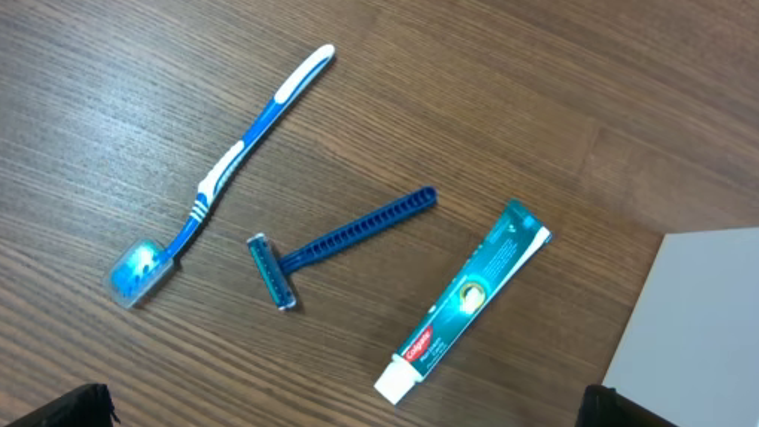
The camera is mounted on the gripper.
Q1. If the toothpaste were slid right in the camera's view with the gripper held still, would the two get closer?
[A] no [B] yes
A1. A

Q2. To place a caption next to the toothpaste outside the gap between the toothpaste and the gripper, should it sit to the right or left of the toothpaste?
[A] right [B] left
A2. A

